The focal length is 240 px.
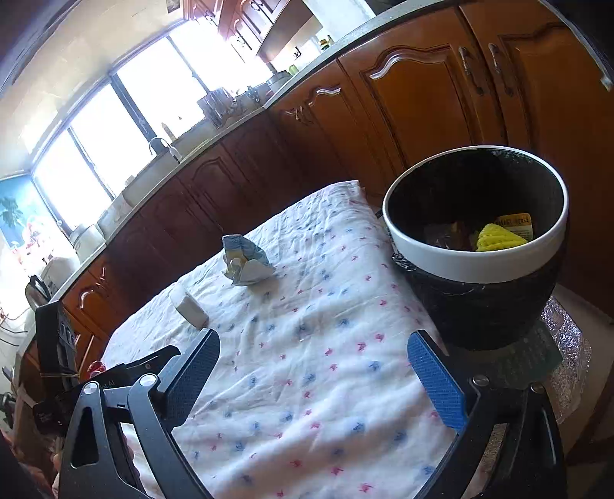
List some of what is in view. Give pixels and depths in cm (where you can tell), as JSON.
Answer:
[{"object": "white-rimmed trash bin", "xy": [480, 246], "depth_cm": 17.4}, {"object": "wide window", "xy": [127, 115]}, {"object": "curved faucet", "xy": [174, 152], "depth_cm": 149.0}]

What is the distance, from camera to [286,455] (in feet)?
0.37

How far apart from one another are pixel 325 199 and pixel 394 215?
16.4 cm

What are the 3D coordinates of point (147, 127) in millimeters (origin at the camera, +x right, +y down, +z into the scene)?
(-1455, -1184, 1456)

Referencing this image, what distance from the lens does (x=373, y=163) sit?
2.802 ft

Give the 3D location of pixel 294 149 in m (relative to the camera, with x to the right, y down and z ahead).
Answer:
(-0.115, -0.738, 1.432)

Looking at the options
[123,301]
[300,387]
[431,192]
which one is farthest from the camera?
[123,301]

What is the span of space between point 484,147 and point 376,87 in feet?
1.60

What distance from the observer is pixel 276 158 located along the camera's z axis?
148.5cm

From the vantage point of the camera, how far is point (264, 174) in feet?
4.90

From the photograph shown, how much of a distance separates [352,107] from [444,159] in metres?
0.61

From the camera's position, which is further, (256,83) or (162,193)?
(256,83)

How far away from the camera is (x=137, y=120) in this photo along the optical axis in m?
1.38

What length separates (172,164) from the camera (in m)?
1.56

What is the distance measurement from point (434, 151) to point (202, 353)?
27.24 inches

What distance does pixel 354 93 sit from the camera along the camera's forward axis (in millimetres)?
620

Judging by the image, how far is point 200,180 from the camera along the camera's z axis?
133.7 cm

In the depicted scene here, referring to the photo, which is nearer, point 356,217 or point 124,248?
point 356,217
